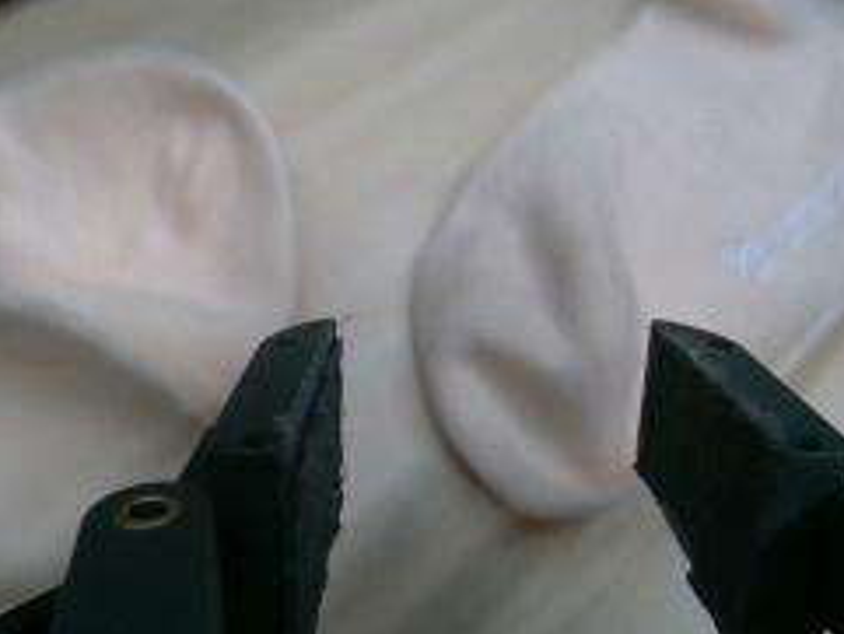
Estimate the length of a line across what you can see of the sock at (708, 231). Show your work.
Actual size ≈ 8.0 cm
Opposite edges: (560, 89), (818, 336)
Size in the image = sqrt((818 - 560)^2 + (336 - 89)^2) = 357 px
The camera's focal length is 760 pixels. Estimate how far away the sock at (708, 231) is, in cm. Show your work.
Distance = focal length * actual size / size in the image = 760 * 8.0 / 357 = 17.0 cm
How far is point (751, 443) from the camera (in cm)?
7.4
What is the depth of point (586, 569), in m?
0.128
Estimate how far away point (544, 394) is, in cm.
14.2
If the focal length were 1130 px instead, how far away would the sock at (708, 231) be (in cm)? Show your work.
Distance = focal length * actual size / size in the image = 1130 * 8.0 / 357 = 25.3 cm
